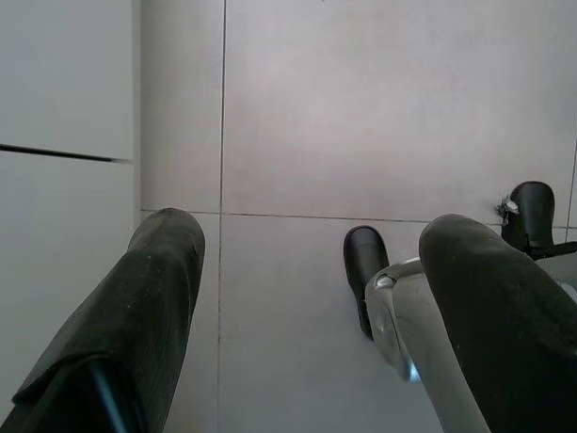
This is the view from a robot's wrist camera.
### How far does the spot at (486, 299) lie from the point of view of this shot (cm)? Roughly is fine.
7 centimeters

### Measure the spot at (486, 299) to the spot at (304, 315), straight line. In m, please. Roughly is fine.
0.60 meters

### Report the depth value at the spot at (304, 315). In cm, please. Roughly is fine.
65 centimeters

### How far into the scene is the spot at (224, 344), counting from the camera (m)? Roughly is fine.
0.66 meters

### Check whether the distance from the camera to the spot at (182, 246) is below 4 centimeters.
no

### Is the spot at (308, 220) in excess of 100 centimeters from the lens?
no

